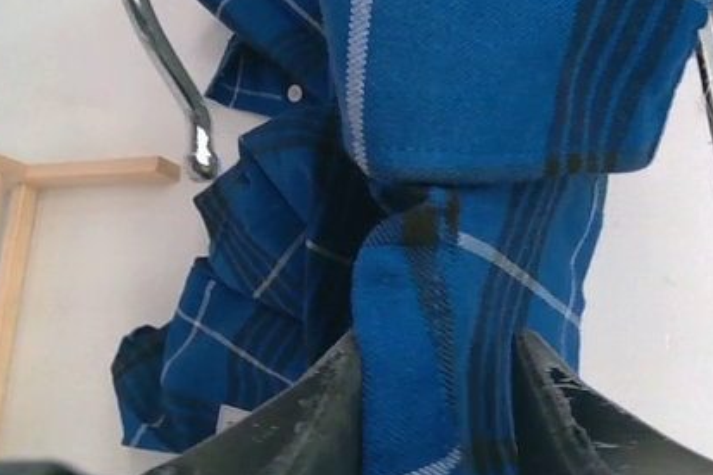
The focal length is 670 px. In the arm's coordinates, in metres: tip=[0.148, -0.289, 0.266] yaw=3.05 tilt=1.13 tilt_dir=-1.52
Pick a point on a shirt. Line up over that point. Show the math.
Shirt: pixel (447, 451)
Going straight down, the gripper lands at: (440, 347)
Gap right in the image ≈ 0.007 m
Gap up in the image ≈ -0.021 m
Image right, in the arm's axes = (cos(yaw), sin(yaw)) = (cos(3.05), sin(3.05)) = (-0.996, 0.091)
Image up, in the arm's axes = (-sin(yaw), cos(yaw)) = (-0.091, -0.996)
Move = gap right × image right + gap up × image up = 0.007 × (-0.996, 0.091) + (-0.021) × (-0.091, -0.996) = (-0.005, 0.022) m
Goal = tip + move = (0.148, -0.289) + (-0.005, 0.022) = (0.143, -0.267) m
Length of the move = √((-0.005)² + 0.022²) = 0.023 m
Already lined up (within 0.02 m)? 0.023 ≥ 0.02, so no
